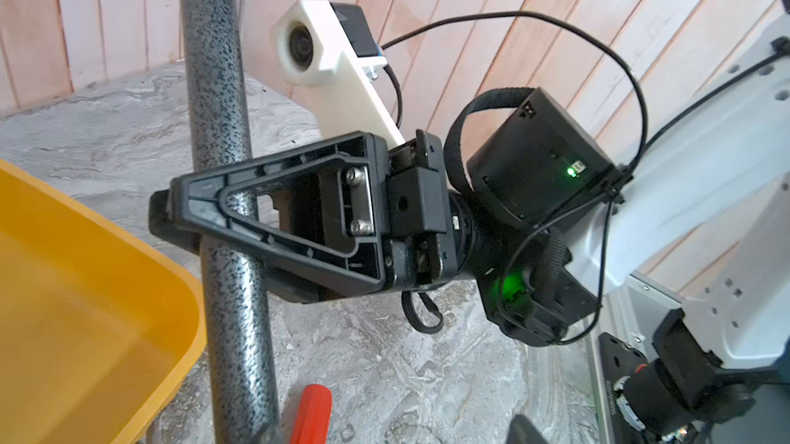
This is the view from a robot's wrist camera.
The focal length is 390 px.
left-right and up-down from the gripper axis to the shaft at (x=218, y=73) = left by 6.1 cm and up by 6.9 cm
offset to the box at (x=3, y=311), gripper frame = left by 27.8 cm, down by 9.3 cm and forward by 15.4 cm
